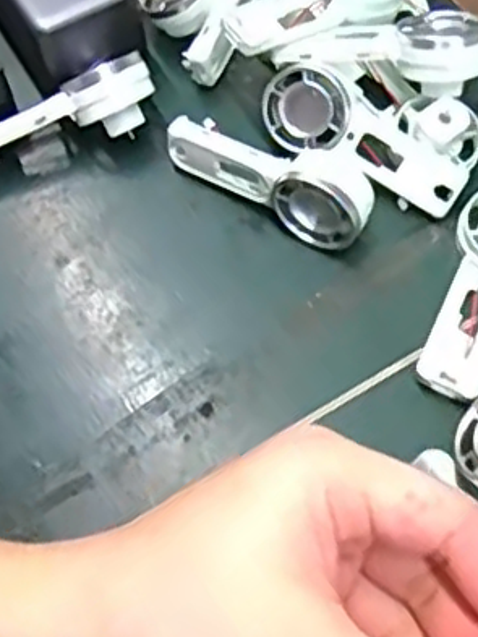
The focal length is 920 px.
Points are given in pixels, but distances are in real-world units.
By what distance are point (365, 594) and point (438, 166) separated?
18.5 cm

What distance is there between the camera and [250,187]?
396mm

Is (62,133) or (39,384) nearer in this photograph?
(39,384)

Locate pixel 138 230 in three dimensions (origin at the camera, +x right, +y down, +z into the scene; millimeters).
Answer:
(-44, -38, 402)

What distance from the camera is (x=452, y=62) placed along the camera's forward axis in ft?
1.22

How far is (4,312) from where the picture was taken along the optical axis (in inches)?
15.27

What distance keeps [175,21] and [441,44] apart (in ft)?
0.42

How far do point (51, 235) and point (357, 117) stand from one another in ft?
0.47

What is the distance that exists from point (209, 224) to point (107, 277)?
50 mm

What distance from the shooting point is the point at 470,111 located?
38.8 cm

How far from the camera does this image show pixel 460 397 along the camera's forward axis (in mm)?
361

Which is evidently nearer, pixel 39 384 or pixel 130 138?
pixel 39 384

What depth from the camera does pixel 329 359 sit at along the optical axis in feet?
1.23

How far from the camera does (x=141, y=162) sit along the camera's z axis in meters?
0.42

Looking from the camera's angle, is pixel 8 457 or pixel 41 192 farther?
pixel 41 192

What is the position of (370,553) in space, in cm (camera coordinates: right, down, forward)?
(3.8, 6.7, 28.3)

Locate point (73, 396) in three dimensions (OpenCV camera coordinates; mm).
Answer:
(-65, 29, 371)

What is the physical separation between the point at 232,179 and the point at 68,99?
0.260ft

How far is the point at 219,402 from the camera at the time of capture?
0.37 metres

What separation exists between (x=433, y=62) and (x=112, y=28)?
149mm

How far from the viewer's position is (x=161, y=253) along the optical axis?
1.303 feet
